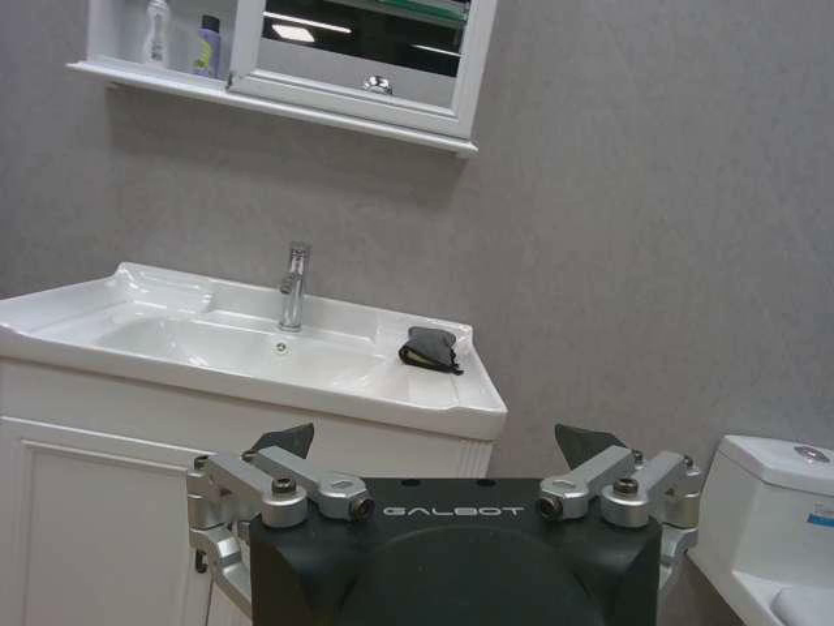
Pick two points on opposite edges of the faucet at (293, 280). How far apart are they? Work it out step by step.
Real span ≈ 19.2 cm
Edge pixels: (288, 330), (297, 242)
Span in the image = √((297 - 288)² + (330 - 242)²) = 88 px
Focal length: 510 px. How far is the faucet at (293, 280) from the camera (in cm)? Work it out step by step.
Distance from the camera = focal length · real span / span in the image = 510 · 19.2 / 88 = 111.3 cm
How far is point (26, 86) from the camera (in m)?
1.06
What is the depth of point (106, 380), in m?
0.72
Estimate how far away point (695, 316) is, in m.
1.19
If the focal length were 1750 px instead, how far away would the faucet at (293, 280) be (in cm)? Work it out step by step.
Distance from the camera = focal length · real span / span in the image = 1750 · 19.2 / 88 = 381.8 cm
